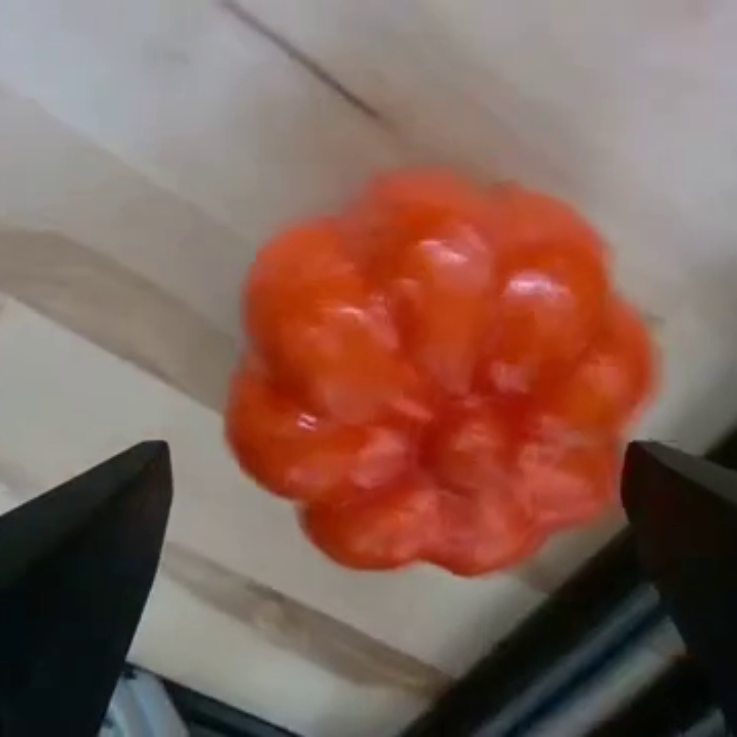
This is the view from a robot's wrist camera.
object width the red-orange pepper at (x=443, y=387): 6.8 centimeters
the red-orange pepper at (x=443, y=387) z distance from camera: 11.1 centimeters
